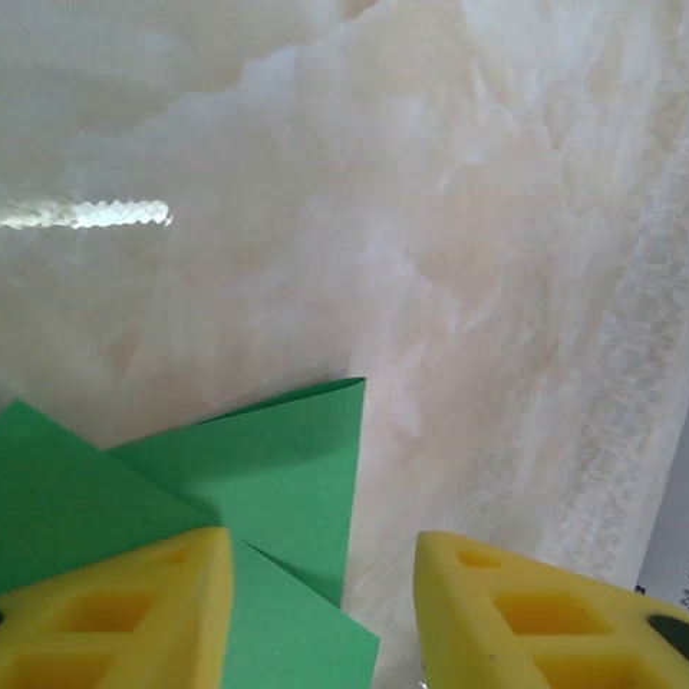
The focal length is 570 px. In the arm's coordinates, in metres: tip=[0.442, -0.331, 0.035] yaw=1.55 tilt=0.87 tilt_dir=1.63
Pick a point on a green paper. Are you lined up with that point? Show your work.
Green paper: pixel (85, 495)
Spot straight below the gripper: (284, 531)
Offset right in the picture ~ -0.032 m
Offset up in the picture ~ 0.024 m
Picture right, in the arm's axes = (cos(yaw), sin(yaw)) = (cos(1.55), sin(1.55)) = (0.021, 1.000)
Picture up, in the arm's axes = (-sin(yaw), cos(yaw)) = (-1.000, 0.021)
Move = offset right * picture right + offset up * picture up = -0.032 * (0.021, 1.000) + 0.024 * (-1.000, 0.021) = (-0.025, -0.031) m
Target = tip + move = (0.442, -0.331) + (-0.025, -0.031) = (0.417, -0.362) m
Distance to move = sqrt((-0.025)**2 + (-0.031)**2) = 0.040 m
Lined up (within 0.02 m)? 0.040 >= 0.02, so no
